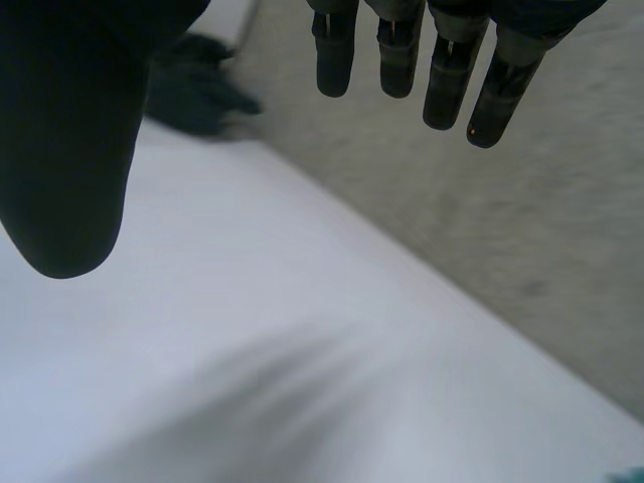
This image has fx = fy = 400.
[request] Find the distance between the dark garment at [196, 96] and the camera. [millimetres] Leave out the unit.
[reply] 648
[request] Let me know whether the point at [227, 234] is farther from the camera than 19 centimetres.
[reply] Yes.
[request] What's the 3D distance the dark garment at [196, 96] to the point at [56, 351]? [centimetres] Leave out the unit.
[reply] 52.7
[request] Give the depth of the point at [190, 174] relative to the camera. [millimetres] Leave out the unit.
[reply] 515
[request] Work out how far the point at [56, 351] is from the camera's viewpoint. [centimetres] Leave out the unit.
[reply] 21.6
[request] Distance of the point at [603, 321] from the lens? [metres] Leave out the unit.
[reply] 0.561
